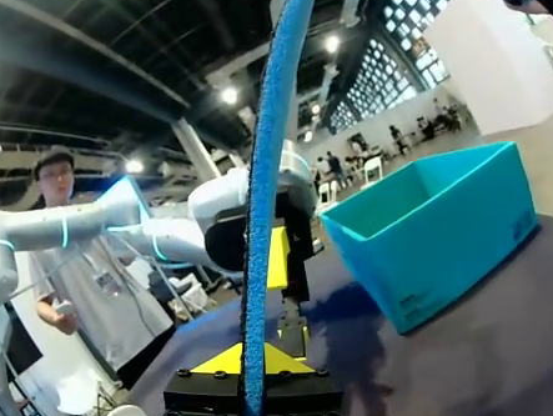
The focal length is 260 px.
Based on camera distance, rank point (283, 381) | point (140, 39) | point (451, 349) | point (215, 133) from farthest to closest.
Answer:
point (215, 133), point (140, 39), point (451, 349), point (283, 381)

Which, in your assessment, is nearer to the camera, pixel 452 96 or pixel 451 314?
pixel 451 314

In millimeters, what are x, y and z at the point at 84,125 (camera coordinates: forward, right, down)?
(4675, -4308, -2112)

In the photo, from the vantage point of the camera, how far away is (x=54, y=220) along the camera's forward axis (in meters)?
0.490

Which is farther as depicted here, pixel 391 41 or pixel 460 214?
pixel 391 41

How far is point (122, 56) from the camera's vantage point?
402.5 cm

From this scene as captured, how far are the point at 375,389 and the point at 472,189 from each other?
10.23 inches

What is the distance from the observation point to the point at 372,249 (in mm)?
269

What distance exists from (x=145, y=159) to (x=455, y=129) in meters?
8.296

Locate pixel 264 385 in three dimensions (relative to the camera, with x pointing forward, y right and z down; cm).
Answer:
(7.4, -0.3, 5.9)

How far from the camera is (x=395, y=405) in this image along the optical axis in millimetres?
181

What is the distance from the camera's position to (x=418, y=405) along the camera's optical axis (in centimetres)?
16.4

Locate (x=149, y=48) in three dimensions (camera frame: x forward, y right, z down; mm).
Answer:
(4237, -2469, -3427)

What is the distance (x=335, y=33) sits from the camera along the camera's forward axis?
611.5 centimetres

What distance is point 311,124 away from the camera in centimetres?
777.3

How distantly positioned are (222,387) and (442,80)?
7346mm

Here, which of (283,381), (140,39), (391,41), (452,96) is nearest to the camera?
(283,381)

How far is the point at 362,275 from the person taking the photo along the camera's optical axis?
15.29 inches

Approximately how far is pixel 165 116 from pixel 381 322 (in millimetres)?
6810

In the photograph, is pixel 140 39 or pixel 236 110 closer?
pixel 140 39

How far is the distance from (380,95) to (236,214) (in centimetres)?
801.5

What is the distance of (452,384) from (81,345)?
11.368 feet

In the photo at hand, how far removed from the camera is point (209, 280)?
495.1 cm
